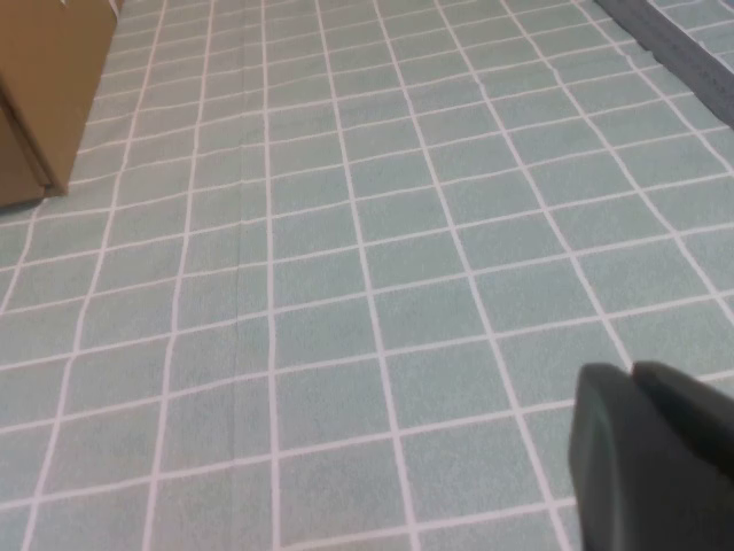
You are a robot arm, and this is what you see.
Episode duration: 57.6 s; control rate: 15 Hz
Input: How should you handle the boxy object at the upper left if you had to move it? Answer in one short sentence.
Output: Approach it slowly and grip it gently by its sides so it isn't crushed or tipped.
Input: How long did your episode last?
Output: 57.6 seconds
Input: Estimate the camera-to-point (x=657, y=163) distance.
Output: 37.9 cm
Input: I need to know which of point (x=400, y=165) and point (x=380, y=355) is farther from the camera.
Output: point (x=400, y=165)
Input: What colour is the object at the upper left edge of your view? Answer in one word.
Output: Brown
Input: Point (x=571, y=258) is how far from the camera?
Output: 33.3 cm
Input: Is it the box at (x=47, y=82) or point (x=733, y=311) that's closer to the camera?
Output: point (x=733, y=311)
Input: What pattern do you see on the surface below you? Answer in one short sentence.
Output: It has a grid of pale lines forming squares.
